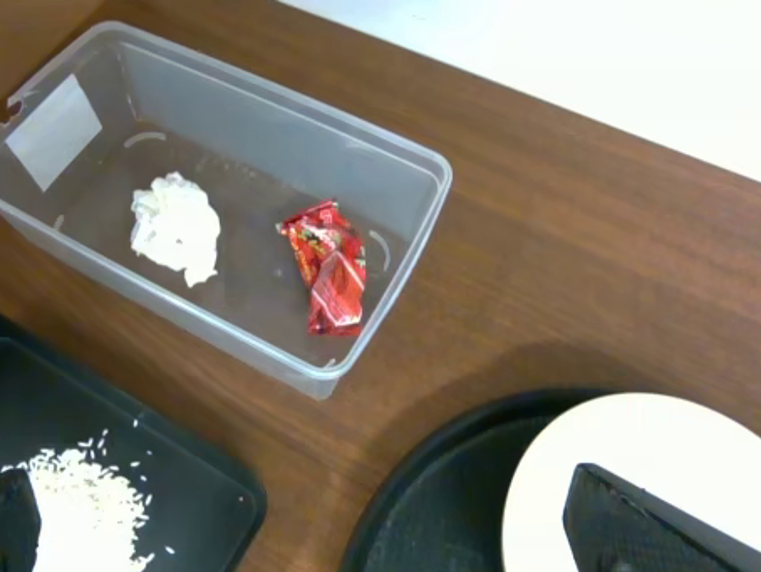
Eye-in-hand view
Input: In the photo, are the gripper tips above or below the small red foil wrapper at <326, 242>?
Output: below
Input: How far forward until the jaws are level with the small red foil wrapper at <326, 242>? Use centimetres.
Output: about 33.4 centimetres
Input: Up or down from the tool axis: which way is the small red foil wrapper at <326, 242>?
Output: down
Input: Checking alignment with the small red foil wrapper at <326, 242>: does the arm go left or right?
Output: right
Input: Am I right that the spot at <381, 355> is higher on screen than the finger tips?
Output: yes
